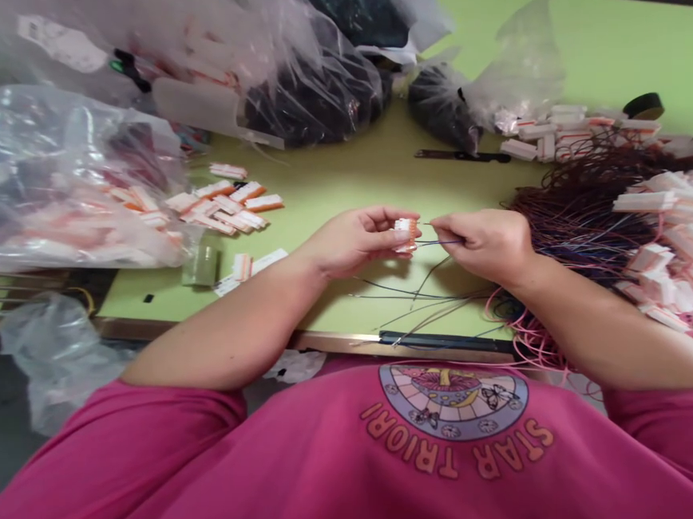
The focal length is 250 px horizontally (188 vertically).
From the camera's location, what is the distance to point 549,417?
0.489 feet

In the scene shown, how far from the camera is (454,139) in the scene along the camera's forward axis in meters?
0.360

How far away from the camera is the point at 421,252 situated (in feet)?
1.152

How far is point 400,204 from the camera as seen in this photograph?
0.359 m

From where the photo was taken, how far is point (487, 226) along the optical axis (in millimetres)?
180

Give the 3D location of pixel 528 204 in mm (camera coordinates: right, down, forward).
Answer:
(226, -93, 275)

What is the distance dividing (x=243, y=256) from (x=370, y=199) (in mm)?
194

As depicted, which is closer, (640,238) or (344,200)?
(640,238)

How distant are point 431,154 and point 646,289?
354mm

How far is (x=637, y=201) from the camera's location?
0.172 m

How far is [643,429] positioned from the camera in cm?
14.0

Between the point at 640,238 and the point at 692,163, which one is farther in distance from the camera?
the point at 692,163

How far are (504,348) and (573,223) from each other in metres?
0.212

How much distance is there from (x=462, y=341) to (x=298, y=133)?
433mm

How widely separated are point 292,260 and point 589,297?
27.6 cm

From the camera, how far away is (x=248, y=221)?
0.370 metres

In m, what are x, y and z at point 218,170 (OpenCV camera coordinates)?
(-0.168, -0.161, 0.411)

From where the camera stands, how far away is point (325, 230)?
0.827 feet

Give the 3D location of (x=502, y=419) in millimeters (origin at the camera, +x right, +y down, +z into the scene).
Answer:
(116, 162, 158)

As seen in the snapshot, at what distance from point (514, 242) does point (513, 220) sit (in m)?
0.024
